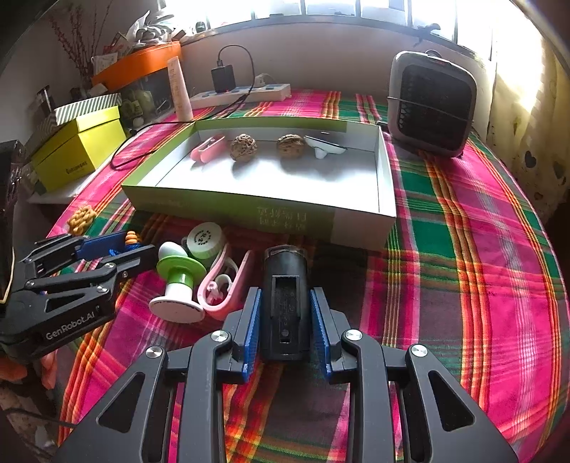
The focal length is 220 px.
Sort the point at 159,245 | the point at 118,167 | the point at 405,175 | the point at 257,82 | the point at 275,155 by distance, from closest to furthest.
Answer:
the point at 159,245 → the point at 405,175 → the point at 275,155 → the point at 118,167 → the point at 257,82

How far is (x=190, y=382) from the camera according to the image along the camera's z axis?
53 mm

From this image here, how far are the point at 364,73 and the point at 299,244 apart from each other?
53.8 cm

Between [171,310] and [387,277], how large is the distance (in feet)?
0.440

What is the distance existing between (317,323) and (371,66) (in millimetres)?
600

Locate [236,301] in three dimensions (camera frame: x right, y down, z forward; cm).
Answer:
(-2.7, 3.6, 11.9)

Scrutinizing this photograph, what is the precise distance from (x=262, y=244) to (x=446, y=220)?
162mm

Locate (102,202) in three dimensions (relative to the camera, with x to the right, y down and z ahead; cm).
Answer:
(-25.4, -5.1, 22.7)

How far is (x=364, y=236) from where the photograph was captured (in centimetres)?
13.6

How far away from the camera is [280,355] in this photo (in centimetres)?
9.3

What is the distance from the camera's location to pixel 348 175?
19.9 cm

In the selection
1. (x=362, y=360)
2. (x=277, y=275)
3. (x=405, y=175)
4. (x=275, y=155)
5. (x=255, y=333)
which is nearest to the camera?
(x=362, y=360)

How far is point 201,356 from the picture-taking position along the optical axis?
0.065 meters

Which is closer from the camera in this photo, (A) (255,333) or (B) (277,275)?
(A) (255,333)

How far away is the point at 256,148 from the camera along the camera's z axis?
245 millimetres

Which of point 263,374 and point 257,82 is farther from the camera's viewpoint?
point 257,82

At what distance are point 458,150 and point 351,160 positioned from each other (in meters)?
0.161

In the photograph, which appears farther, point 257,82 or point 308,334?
point 257,82

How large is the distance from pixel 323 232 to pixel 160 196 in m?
0.137

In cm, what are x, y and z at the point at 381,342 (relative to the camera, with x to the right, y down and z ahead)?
(5.6, 5.9, 10.6)

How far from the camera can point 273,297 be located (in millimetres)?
107

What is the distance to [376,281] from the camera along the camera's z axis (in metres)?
0.131

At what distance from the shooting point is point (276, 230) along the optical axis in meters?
0.155
